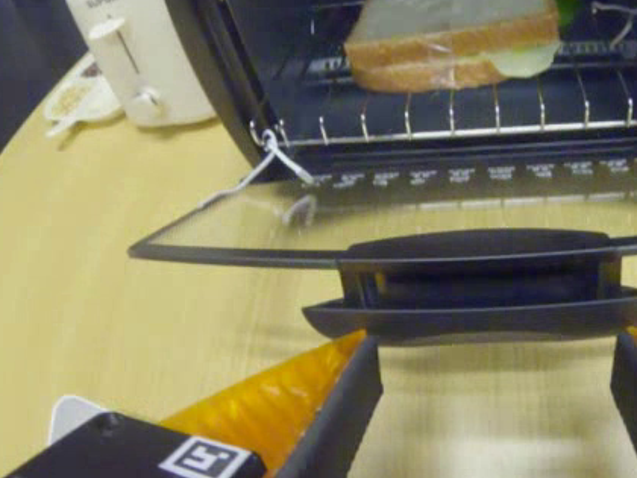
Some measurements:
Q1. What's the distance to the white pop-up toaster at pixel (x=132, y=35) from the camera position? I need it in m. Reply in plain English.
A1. It's about 0.292 m away.

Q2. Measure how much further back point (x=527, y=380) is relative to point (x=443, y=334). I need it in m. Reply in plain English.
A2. Point (x=527, y=380) is farther by 0.055 m.

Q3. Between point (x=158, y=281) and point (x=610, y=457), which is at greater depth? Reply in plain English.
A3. point (x=158, y=281)

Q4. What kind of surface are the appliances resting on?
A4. A light wood-coloured tabletop

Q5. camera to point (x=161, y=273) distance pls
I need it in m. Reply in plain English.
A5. Looks like 0.304 m.

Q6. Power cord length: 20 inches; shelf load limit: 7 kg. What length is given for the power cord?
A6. The power cord's length is given as 20 inches.

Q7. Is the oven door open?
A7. Yes, the oven door is open.

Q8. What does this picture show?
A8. A gripper with orange fingers is in front of an open toaster oven that has a sandwich on its wire rack.

